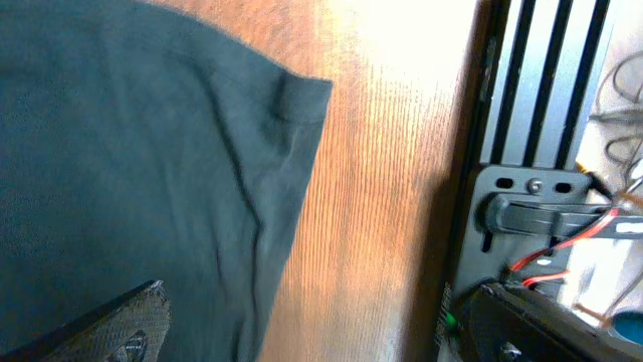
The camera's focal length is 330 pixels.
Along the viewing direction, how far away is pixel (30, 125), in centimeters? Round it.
19
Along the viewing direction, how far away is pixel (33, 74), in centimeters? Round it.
19
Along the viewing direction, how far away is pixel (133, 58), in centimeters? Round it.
19
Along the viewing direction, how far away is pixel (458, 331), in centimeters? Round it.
20
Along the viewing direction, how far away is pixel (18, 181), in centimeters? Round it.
20
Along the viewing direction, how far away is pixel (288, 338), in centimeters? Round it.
23
